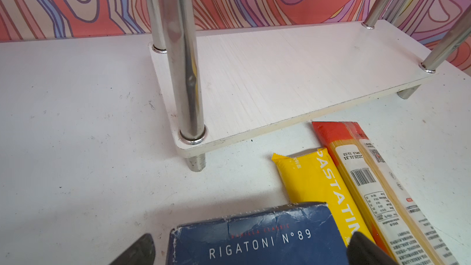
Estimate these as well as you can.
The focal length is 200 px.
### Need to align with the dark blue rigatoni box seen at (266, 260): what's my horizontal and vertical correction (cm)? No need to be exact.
1 cm to the right, 6 cm down

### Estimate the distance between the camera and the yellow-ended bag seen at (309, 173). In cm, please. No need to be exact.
About 25 cm

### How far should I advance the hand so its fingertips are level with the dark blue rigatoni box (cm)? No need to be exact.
About 3 cm

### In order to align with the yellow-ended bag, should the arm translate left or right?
Right

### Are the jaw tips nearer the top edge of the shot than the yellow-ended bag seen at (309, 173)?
No

